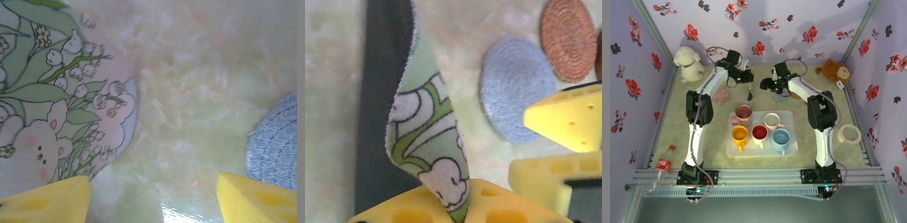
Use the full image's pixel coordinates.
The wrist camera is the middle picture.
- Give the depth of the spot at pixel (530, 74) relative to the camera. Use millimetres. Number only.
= 284
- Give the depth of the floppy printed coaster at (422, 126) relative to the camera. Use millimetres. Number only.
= 62
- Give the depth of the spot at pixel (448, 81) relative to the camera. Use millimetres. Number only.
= 235
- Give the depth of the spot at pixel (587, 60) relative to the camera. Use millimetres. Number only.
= 345
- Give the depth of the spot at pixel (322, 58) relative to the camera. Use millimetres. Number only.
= 179
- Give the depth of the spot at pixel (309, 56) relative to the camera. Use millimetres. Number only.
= 175
